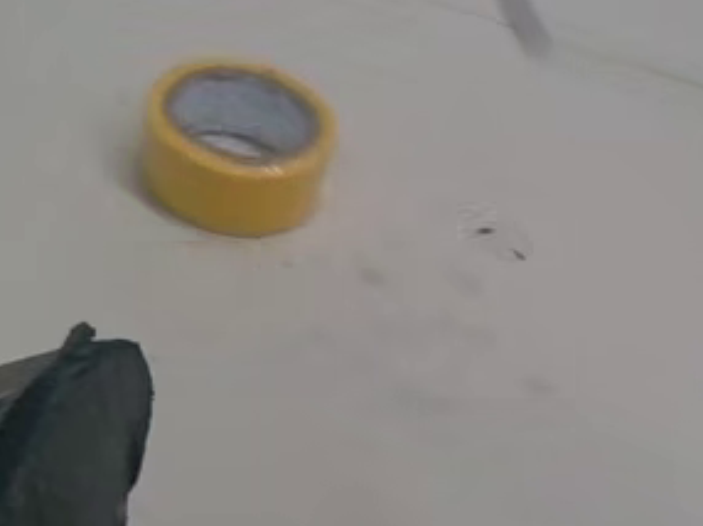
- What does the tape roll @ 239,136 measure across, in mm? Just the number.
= 44
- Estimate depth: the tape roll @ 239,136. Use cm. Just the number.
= 24.3
